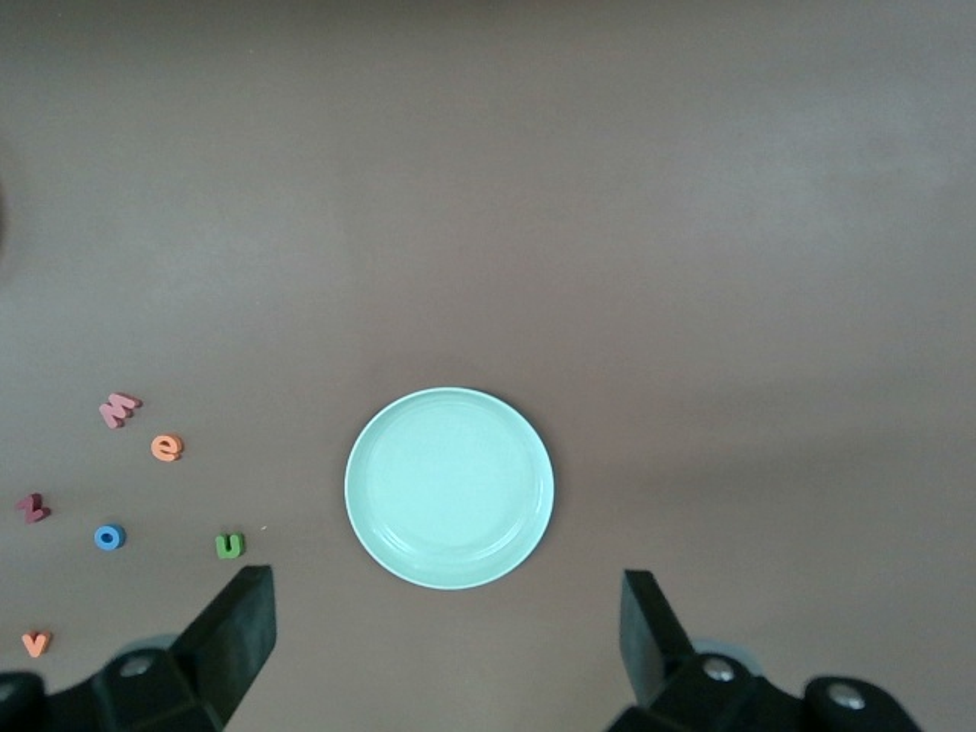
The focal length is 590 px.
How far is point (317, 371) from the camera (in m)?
0.57
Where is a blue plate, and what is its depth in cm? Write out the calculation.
Pixel: (449, 471)
Opposite edges: (345, 488), (552, 488)
Apparent size = 552 - 345 = 207 px
Actual size ~ 19.7 cm
Distance from the camera = focal length * actual size / apparent size = 590 * 19.7 / 207 = 56.1 cm
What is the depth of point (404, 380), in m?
0.57
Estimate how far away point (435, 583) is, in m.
0.57
